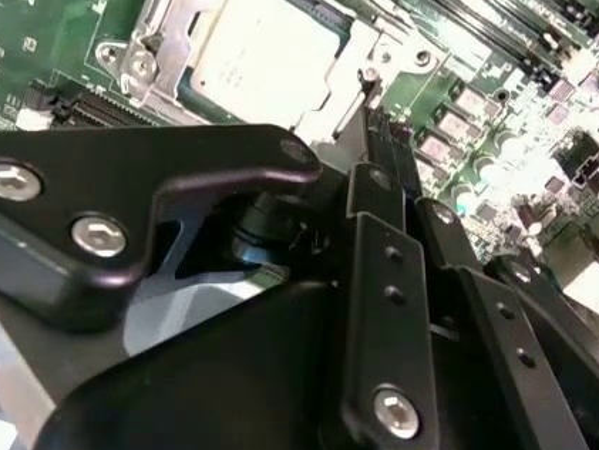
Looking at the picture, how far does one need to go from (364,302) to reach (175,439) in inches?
1.37

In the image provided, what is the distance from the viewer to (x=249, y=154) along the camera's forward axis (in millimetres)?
112

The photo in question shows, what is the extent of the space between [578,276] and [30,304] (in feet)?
0.636

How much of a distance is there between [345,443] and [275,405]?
1.1cm

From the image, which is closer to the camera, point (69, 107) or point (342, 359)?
point (342, 359)

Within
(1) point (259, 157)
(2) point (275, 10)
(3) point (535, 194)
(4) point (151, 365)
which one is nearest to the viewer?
(4) point (151, 365)

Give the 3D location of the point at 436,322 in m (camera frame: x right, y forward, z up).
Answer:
(0.026, 0.106, -0.019)

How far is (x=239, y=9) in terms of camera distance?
0.613 feet

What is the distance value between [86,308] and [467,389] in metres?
0.059

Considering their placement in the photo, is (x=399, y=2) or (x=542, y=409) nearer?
(x=542, y=409)

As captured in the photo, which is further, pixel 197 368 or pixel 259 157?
pixel 259 157

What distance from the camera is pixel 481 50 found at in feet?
0.640

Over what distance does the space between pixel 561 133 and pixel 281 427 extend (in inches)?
7.21

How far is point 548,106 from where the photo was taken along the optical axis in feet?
0.667

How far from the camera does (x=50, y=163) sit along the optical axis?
8.3 centimetres

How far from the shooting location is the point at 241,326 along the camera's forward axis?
7.9 centimetres

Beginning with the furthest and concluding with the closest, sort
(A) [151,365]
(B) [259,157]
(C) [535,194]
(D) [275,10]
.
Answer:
(C) [535,194] → (D) [275,10] → (B) [259,157] → (A) [151,365]

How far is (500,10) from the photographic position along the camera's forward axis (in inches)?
7.31

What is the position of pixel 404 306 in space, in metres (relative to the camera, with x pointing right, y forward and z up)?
(0.017, 0.088, -0.013)

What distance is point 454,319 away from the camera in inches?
4.06

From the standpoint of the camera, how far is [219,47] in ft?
0.635

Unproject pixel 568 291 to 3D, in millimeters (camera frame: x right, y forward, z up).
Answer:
(103, 210, -25)
